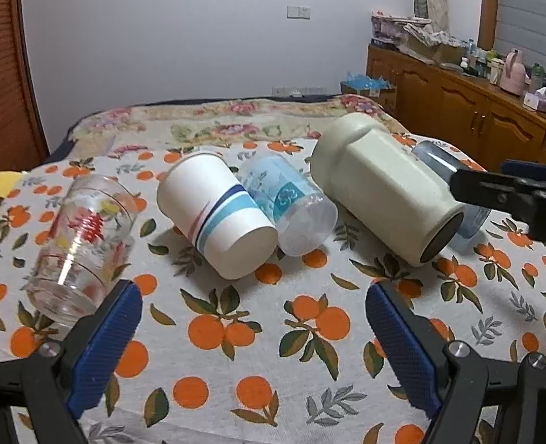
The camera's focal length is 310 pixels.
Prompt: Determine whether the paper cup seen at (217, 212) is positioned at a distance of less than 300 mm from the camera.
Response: Yes.

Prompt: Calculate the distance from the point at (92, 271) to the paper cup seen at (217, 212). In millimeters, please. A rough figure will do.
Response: 93

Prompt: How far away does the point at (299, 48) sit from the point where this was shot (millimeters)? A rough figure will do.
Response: 1961

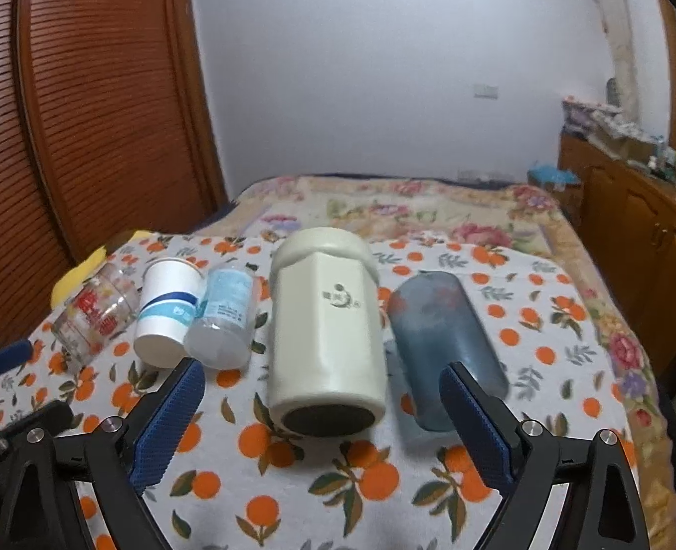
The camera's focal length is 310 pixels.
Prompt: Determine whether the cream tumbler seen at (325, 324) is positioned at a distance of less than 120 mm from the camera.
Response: No.

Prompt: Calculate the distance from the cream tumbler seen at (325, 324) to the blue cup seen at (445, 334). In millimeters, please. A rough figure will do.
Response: 74

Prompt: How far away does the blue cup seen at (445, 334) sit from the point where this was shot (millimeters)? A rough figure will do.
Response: 179

